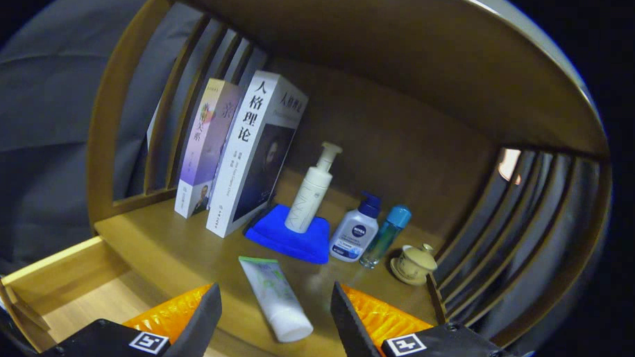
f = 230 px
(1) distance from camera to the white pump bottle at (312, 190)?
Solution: 359 mm
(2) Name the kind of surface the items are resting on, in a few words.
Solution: A wooden shelf
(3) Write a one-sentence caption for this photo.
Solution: A robot gripper with orange fingers reaches toward a wooden shelf holding books, toiletries and a small lidded cup.
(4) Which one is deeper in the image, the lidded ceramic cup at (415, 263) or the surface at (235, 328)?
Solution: The lidded ceramic cup at (415, 263)
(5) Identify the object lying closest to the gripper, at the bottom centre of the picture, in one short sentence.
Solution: It is a green and grey squeeze tube with a white cap.
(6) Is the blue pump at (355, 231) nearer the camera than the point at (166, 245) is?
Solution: No
